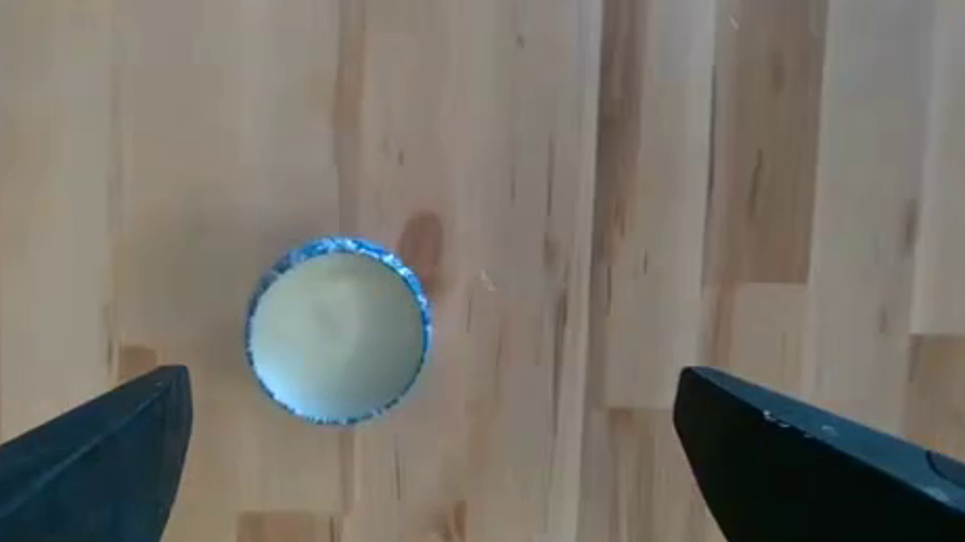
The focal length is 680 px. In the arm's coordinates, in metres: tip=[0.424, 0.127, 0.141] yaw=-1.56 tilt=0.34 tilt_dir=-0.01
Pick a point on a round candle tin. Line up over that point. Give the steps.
Round candle tin: pixel (338, 333)
Going straight down, the gripper lands at: (413, 322)
Gap right in the image ~ -0.025 m
Gap up in the image ~ -0.005 m
Image right, in the arm's axes = (cos(yaw), sin(yaw)) = (cos(-1.56), sin(-1.56)) = (0.011, -1.000)
Image up, in the arm's axes = (-sin(yaw), cos(yaw)) = (1.000, 0.011)
Move = gap right * image right + gap up * image up = -0.025 * (0.011, -1.000) + (-0.005) * (1.000, 0.011) = (-0.005, 0.025) m
Target = tip + move = (0.424, 0.127) + (-0.005, 0.025) = (0.419, 0.152) m
Length of the move = sqrt((-0.005)**2 + 0.025**2) = 0.025 m
Lined up before moving (within 0.02 m)? 0.025 >= 0.02, so no
